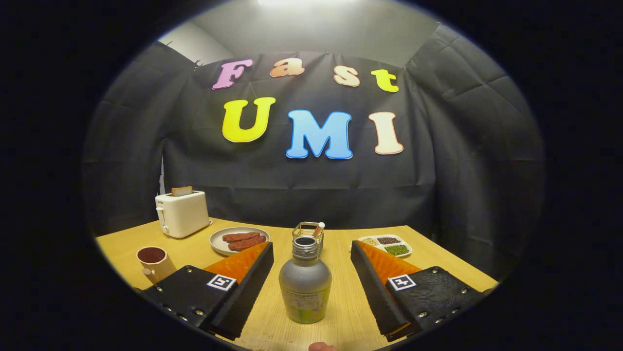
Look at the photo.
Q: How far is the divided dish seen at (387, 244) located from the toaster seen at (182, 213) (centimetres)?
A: 72.2
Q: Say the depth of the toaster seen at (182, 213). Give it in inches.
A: 16.6
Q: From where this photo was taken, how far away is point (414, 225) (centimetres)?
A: 73.6
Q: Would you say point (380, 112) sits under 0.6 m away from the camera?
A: no
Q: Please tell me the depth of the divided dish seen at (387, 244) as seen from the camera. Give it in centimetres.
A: 43.7
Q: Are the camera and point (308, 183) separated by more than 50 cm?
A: yes
